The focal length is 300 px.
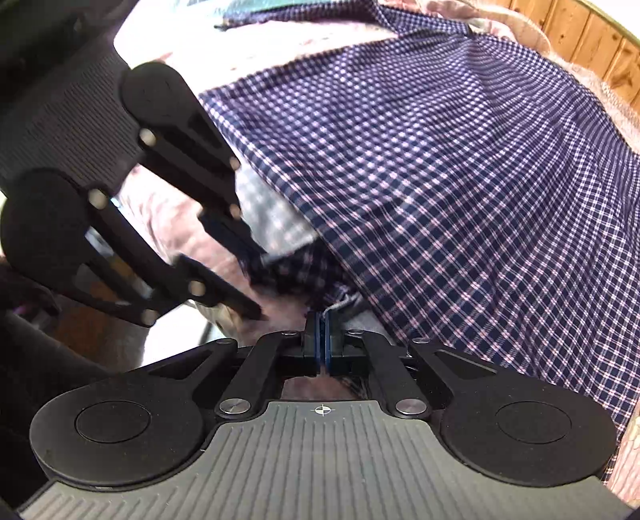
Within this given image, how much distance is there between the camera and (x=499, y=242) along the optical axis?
0.853 feet

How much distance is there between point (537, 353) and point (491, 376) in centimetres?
21.3

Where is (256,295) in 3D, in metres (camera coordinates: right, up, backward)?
(-0.055, -0.025, -0.229)

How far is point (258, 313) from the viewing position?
0.719 feet

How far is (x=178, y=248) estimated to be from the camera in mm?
246

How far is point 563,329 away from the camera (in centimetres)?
21.8

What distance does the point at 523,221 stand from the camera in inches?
10.79

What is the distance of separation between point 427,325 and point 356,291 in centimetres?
6.1

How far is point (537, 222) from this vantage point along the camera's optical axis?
0.28m

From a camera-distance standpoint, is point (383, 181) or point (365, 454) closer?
point (365, 454)

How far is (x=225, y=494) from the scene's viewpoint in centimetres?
3.6

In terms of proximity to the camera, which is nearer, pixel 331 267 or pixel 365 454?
pixel 365 454

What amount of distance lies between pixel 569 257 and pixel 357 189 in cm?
25.3

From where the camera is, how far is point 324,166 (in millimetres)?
292

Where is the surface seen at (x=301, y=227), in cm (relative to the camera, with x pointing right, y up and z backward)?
(-2.2, 3.0, -25.5)

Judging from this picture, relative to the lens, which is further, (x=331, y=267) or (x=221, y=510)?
(x=331, y=267)

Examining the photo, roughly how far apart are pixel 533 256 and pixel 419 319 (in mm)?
156
